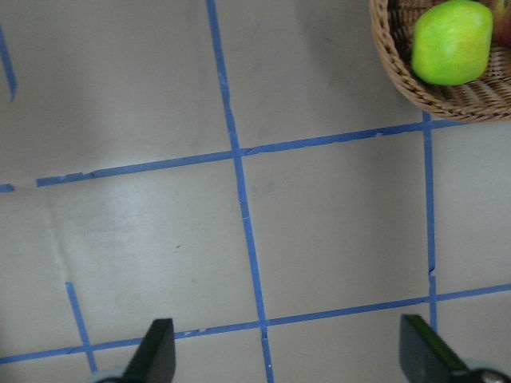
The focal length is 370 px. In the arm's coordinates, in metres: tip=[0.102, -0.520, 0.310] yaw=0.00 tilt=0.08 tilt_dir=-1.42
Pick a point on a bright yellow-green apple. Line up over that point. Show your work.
Bright yellow-green apple: pixel (453, 32)
Where the gripper would land: (264, 194)
Gap right in the image ≈ 0.194 m
Gap up in the image ≈ 0.178 m
Image right, in the arm's axes = (cos(yaw), sin(yaw)) = (cos(0.00), sin(0.00)) = (1.000, 0.000)
Image up, in the arm's axes = (-sin(yaw), cos(yaw)) = (0.000, 1.000)
Move = gap right × image right + gap up × image up = 0.194 × (1.000, 0.000) + 0.178 × (0.000, 1.000) = (0.194, 0.178) m
Target = tip + move = (0.102, -0.520) + (0.194, 0.178) = (0.296, -0.342) m
Length of the move = √(0.194² + 0.178²) = 0.263 m
Already lined up (within 0.02 m)? 0.263 ≥ 0.02, so no
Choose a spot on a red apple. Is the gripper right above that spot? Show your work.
Red apple: pixel (499, 31)
Where the gripper would land: (264, 194)
Gap right in the image ≈ 0.250 m
Gap up in the image ≈ 0.181 m
Image right, in the arm's axes = (cos(yaw), sin(yaw)) = (cos(0.00), sin(0.00)) = (1.000, 0.000)
Image up, in the arm's axes = (-sin(yaw), cos(yaw)) = (0.000, 1.000)
Move = gap right × image right + gap up × image up = 0.250 × (1.000, 0.000) + 0.181 × (0.000, 1.000) = (0.250, 0.181) m
Target = tip + move = (0.102, -0.520) + (0.250, 0.181) = (0.352, -0.339) m
Length of the move = √(0.250² + 0.181²) = 0.309 m
Lined up (within 0.02 m)? 0.309 ≥ 0.02, so no
